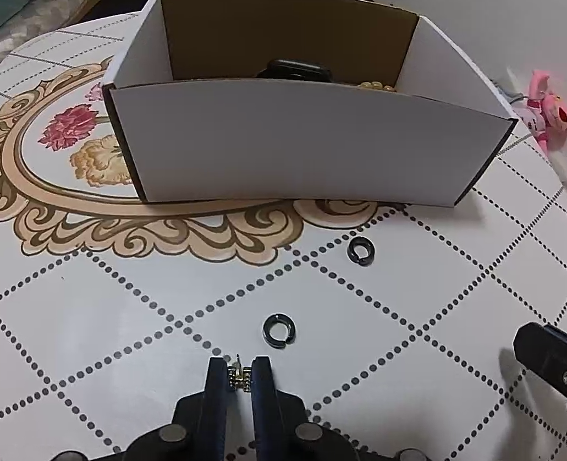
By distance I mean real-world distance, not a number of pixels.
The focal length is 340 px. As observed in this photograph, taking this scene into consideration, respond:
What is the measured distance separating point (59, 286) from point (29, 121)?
0.515ft

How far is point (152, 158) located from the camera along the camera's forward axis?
136 mm

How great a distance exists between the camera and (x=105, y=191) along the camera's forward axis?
0.164 metres

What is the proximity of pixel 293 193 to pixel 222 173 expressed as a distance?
0.125ft

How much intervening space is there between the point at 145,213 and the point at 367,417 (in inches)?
5.50

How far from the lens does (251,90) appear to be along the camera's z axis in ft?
0.375

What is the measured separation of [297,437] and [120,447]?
3.23 inches

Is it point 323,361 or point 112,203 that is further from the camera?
point 112,203

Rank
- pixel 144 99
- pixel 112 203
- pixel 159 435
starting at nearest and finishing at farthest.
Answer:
pixel 159 435 < pixel 144 99 < pixel 112 203

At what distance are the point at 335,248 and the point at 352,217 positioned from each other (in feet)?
0.073

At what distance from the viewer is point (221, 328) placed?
0.133m

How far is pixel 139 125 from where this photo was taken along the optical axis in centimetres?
12.0

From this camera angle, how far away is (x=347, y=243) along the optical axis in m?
0.163

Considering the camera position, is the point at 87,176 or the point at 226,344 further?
the point at 87,176

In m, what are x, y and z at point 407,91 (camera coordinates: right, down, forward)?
(0.094, -0.105, 0.227)

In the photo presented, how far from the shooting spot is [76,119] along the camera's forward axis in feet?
0.648

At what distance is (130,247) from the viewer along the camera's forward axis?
148mm

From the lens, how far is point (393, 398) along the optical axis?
125 mm

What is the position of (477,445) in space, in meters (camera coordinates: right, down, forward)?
(0.095, 0.093, 0.115)

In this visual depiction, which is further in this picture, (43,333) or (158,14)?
(158,14)

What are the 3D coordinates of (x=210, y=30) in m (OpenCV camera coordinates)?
(-0.043, -0.136, 0.194)

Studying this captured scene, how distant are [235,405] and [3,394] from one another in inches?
4.30

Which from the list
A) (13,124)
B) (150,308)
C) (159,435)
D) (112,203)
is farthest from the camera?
(13,124)
